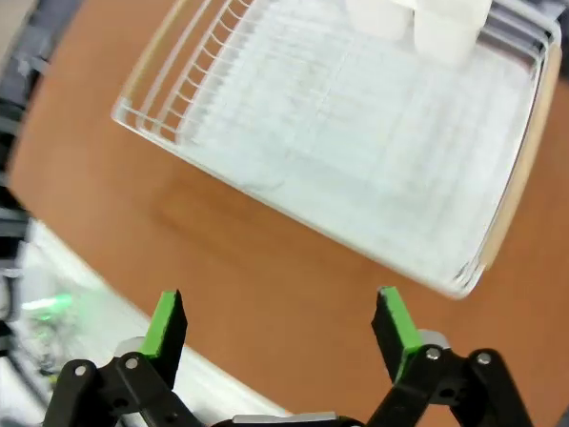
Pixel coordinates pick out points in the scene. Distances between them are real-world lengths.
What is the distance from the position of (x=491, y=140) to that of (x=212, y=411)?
639 mm

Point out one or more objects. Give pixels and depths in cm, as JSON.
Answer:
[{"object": "rack", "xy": [294, 143], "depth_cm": 46.4}]

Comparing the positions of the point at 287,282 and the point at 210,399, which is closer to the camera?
the point at 287,282

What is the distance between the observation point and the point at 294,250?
45.3 centimetres

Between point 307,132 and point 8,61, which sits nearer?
point 307,132

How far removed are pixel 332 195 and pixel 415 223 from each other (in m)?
0.110

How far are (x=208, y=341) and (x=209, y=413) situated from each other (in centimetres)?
20.3

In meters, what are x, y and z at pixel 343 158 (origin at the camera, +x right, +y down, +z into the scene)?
(0.076, -0.071, 0.438)

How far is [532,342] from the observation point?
0.322 m

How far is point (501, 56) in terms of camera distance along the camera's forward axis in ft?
1.183

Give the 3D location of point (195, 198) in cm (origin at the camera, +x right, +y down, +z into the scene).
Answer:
(-13.7, -2.3, 52.1)

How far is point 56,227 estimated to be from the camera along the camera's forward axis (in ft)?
2.117

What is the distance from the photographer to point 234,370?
0.472 meters

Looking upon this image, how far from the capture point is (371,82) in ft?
1.423

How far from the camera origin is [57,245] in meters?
0.713

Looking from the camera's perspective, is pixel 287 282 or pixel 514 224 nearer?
pixel 514 224

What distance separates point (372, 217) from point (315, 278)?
0.106m

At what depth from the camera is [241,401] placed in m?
0.537
